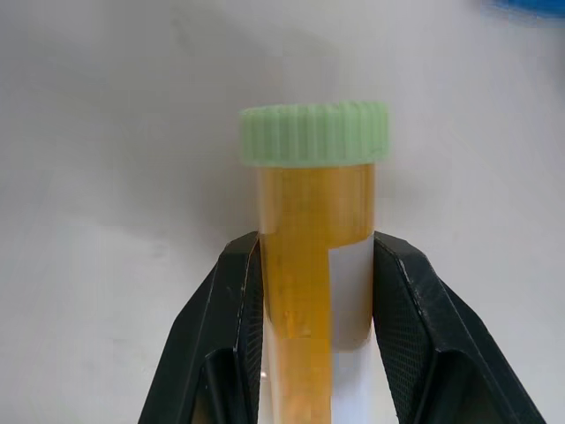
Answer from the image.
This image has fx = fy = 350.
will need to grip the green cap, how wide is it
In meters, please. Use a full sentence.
The true width of the green cap is 0.013 metres.
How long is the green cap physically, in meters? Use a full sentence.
The span of the green cap along its longest direction is 0.037 metres.
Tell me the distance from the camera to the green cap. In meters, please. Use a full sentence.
The distance from the camera to the green cap is 0.074 metres.
